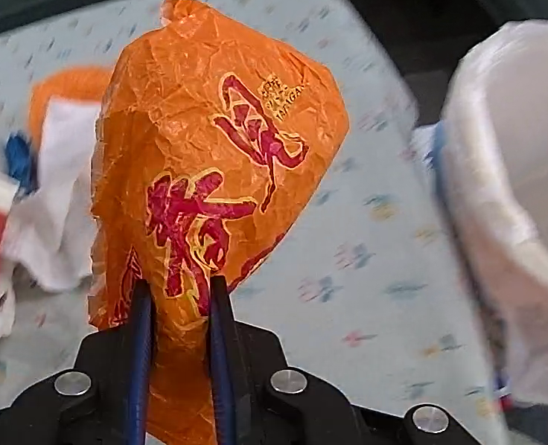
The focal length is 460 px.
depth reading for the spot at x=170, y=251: 106 millimetres
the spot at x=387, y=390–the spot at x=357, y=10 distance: 1069 millimetres
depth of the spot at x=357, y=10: 1089 millimetres
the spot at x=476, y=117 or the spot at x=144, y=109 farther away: the spot at x=476, y=117
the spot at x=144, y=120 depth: 113 millimetres
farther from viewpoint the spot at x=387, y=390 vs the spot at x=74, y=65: the spot at x=74, y=65
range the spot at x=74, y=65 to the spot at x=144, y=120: 359 millimetres
